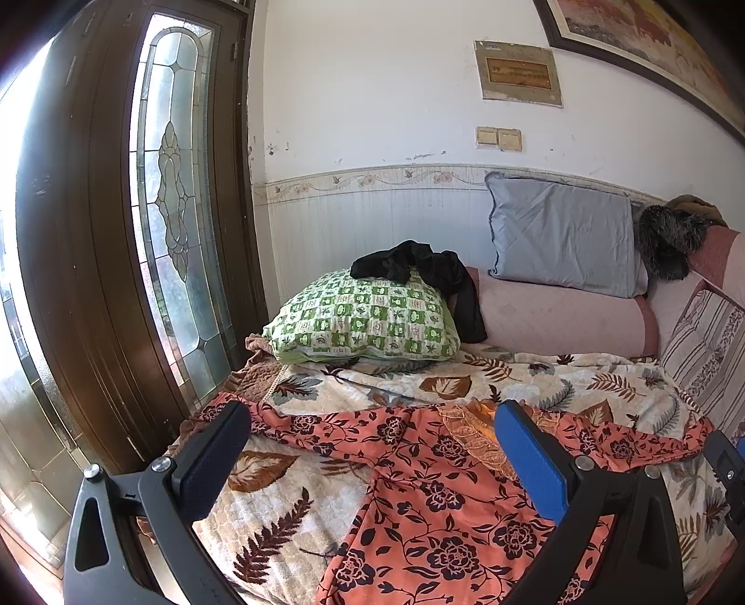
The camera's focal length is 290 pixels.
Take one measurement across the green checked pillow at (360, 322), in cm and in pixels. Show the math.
Real span ≈ 21.4 cm
Opposite edges: (360, 280), (361, 356)
Apparent span = √((361 - 360)² + (356 - 280)²) = 76 px
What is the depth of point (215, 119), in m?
0.80
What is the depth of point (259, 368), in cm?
75.1
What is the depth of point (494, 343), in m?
0.78
